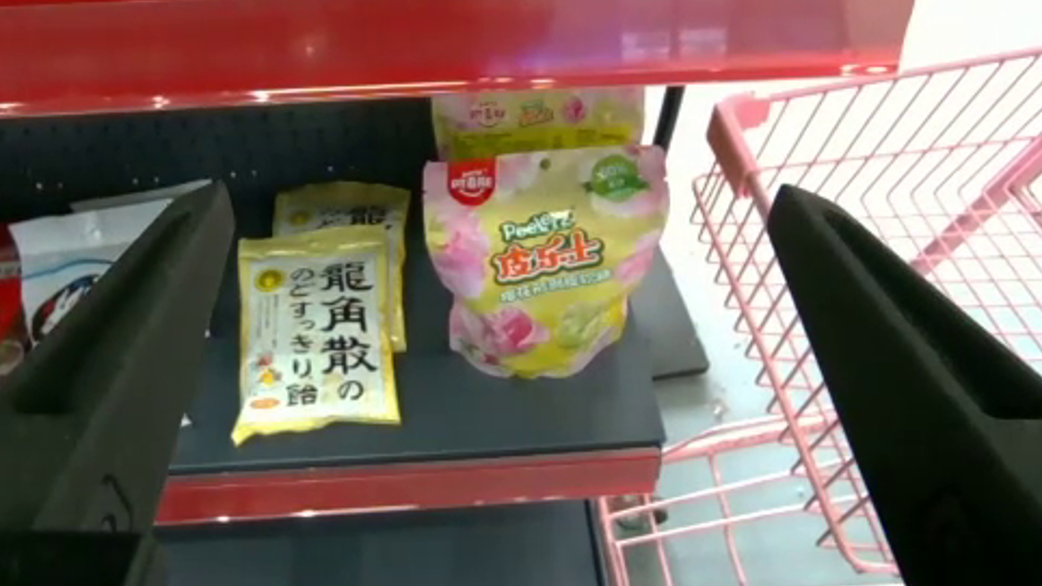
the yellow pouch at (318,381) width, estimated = 12.0 centimeters
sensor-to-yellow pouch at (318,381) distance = 56.5 centimeters
